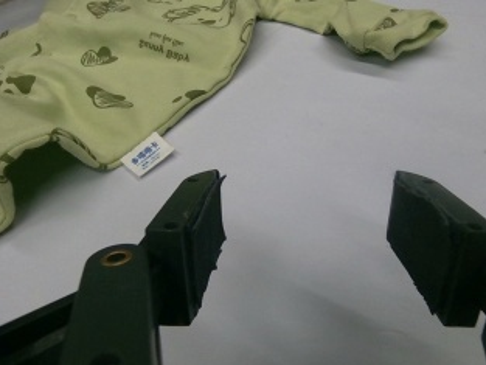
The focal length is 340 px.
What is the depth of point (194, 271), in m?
0.07
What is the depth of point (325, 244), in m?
0.14
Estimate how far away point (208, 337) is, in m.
0.12
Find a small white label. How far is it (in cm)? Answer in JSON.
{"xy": [146, 156], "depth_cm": 18.9}
